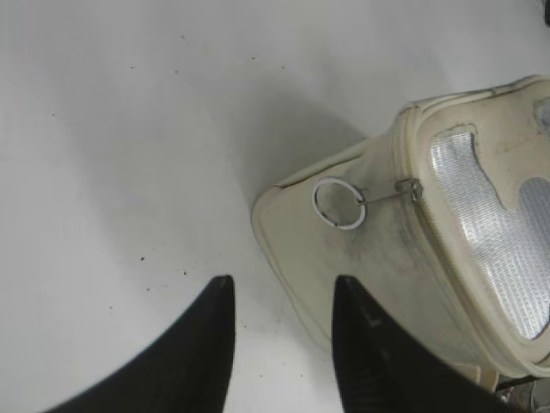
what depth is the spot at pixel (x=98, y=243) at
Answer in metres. That's 0.245 m.
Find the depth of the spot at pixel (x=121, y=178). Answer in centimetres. Approximately 26.1 cm.
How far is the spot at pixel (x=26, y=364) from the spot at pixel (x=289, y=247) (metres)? Best guess: 0.158 m.
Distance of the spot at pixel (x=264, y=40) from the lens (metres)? Somewhere near 0.350 m.
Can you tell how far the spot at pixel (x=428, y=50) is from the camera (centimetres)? Looks like 47.1 cm.
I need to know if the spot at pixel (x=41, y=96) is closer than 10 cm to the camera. Nope
